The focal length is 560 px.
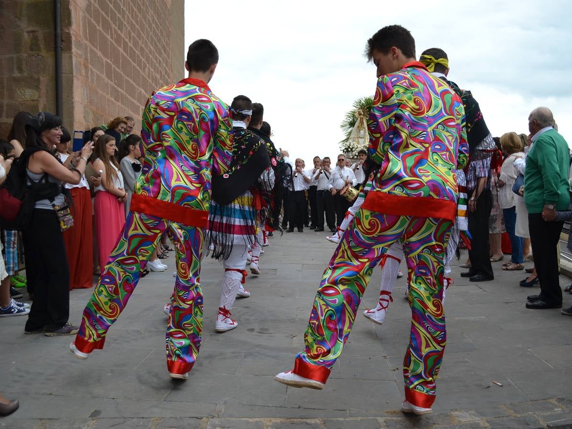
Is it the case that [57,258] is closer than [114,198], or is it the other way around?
[57,258]

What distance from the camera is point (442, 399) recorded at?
3.18m

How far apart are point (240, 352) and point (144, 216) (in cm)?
135

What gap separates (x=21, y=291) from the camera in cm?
610

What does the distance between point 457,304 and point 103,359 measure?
3.49 meters

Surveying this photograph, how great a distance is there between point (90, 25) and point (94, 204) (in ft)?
10.7

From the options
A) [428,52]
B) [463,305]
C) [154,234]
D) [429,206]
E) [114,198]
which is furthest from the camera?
[114,198]

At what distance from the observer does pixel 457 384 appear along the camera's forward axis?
11.1ft

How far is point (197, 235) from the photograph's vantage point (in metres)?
3.31

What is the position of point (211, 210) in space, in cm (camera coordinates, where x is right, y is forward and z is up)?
(-61, 461, 3)

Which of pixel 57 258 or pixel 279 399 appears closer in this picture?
pixel 279 399

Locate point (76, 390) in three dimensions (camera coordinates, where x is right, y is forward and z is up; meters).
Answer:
(-1.21, 3.23, -1.01)

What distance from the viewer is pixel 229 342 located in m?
4.27

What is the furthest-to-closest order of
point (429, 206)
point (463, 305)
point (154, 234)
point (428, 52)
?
point (463, 305) → point (428, 52) → point (154, 234) → point (429, 206)

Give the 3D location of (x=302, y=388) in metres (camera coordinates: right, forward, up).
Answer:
(0.10, 3.28, -1.02)

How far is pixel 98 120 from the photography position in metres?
9.13

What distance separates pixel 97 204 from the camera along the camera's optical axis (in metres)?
6.81

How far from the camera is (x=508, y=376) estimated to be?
3509mm

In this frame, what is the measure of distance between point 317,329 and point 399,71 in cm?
135

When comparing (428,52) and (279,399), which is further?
(428,52)

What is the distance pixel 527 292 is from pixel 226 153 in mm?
4176

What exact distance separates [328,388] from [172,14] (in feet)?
50.1

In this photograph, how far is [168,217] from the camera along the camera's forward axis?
10.5 ft
